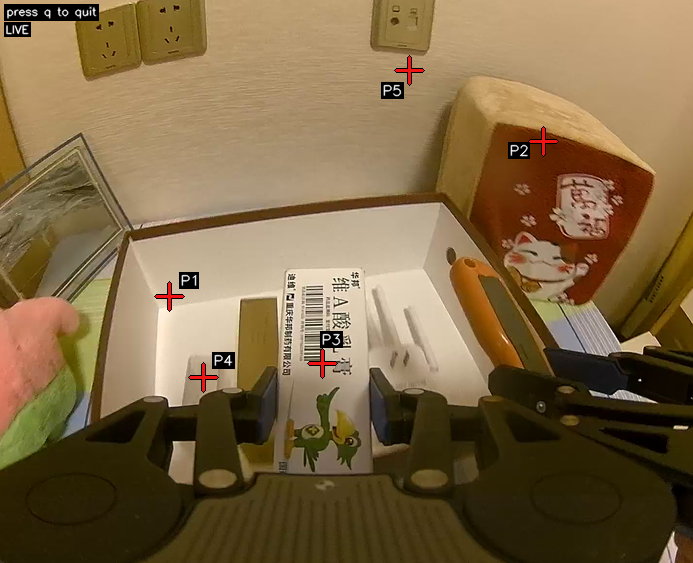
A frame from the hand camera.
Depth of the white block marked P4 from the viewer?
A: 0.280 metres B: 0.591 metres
A

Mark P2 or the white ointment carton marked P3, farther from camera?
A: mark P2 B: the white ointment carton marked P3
A

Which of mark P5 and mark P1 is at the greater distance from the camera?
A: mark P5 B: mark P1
A

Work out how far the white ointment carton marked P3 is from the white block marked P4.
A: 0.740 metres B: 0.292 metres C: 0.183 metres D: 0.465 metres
C

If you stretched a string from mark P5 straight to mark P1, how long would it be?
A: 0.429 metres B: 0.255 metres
A

